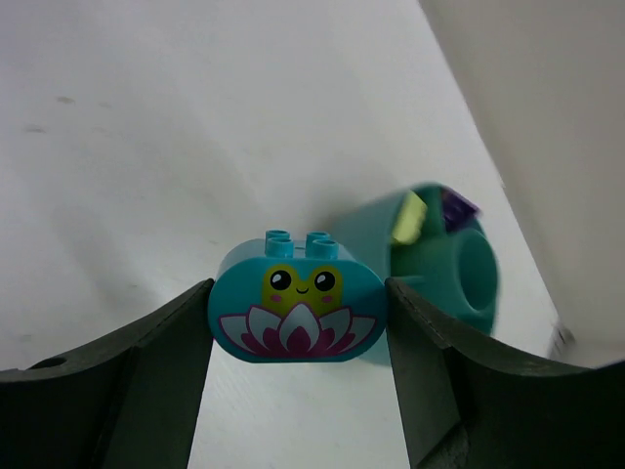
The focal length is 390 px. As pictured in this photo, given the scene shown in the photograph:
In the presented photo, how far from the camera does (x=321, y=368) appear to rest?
327 millimetres

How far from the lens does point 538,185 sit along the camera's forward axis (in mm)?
603

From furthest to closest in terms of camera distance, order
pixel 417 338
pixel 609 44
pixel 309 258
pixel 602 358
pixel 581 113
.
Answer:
pixel 602 358, pixel 581 113, pixel 609 44, pixel 309 258, pixel 417 338

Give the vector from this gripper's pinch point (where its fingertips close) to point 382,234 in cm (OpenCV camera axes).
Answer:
(5.2, -2.2, 11.9)

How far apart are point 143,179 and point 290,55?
195 mm

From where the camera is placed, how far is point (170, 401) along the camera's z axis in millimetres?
96

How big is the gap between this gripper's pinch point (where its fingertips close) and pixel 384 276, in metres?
0.12

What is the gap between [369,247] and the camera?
27.3cm

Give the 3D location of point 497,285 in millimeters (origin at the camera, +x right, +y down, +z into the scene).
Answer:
(143, 38, 300)

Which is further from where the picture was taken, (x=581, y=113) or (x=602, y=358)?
(x=602, y=358)

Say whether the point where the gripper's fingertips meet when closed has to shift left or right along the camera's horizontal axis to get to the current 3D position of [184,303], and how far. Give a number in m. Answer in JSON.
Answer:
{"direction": "left", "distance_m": 0.034}

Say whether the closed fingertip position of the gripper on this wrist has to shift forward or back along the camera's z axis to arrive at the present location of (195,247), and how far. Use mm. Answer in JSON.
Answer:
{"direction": "forward", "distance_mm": 127}

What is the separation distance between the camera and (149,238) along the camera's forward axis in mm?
257

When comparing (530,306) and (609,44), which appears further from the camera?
(530,306)

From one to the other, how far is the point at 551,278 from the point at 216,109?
25.17 inches

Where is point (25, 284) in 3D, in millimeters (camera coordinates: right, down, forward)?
(-160, 26, 211)

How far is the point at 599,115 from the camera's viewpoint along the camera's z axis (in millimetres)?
507

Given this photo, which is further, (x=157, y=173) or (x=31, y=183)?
(x=157, y=173)

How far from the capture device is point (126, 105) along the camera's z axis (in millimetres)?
262

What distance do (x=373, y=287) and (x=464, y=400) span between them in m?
0.07

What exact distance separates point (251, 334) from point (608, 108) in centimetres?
58.1

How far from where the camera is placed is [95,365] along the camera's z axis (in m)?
0.07

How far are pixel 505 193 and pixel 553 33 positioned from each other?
0.772 feet

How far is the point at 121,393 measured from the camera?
7.3cm

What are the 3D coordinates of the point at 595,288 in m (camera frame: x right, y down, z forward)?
(0.467, 0.085, 0.635)

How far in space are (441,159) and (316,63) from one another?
215 mm

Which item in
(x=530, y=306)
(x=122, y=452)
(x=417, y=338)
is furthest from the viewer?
(x=530, y=306)
